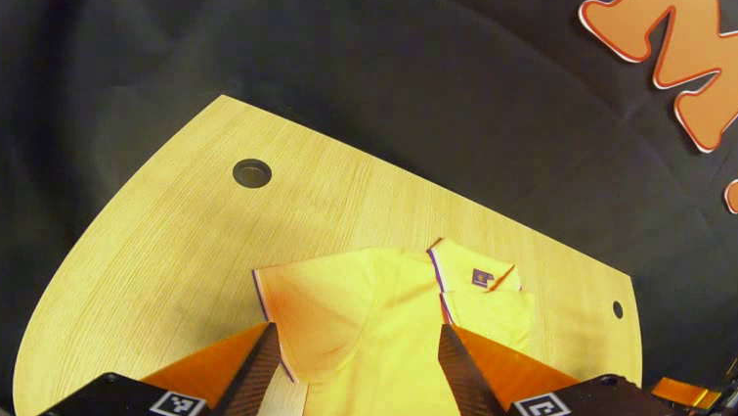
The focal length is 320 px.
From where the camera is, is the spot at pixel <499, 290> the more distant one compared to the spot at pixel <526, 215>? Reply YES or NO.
NO.
